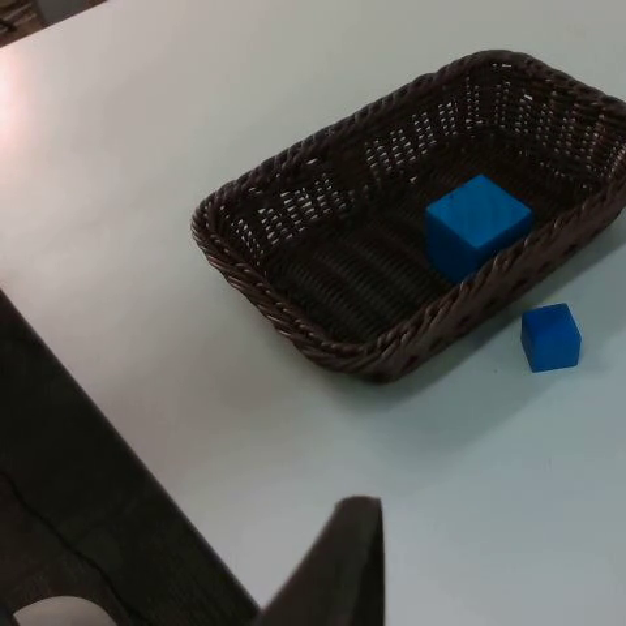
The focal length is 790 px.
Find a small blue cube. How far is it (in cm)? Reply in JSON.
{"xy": [476, 221], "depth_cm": 50.0}
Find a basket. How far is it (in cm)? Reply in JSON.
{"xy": [314, 234], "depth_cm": 57.8}
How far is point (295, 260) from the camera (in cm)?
56.9
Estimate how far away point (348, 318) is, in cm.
53.0
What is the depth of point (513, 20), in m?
0.79
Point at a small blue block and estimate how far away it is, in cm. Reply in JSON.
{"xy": [552, 339], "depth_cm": 48.2}
